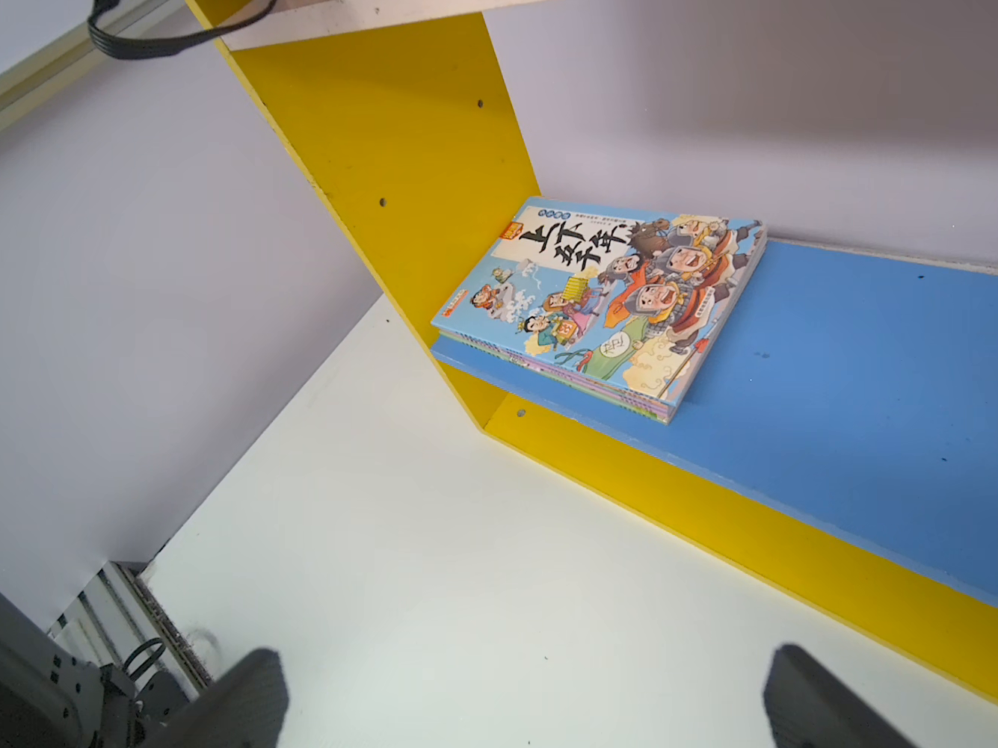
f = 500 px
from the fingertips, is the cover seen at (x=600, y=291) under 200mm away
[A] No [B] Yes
[A] No
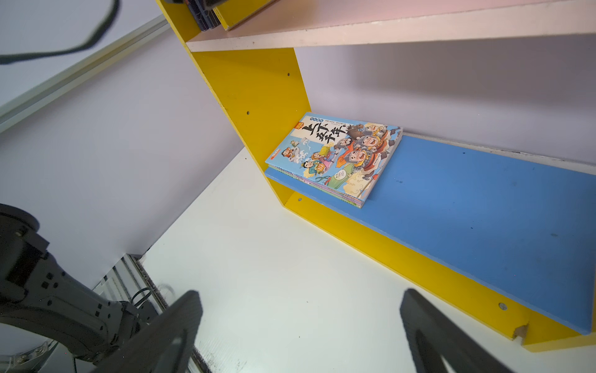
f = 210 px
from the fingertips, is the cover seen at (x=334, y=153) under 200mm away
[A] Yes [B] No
[B] No
